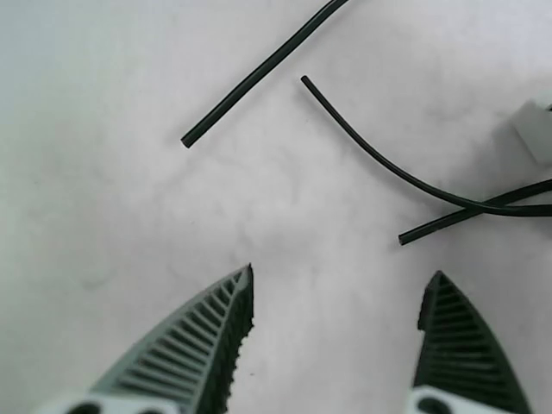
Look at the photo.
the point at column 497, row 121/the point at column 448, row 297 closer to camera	point at column 448, row 297
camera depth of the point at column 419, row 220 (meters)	0.164
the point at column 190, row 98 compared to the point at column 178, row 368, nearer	point at column 178, row 368
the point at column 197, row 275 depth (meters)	0.169
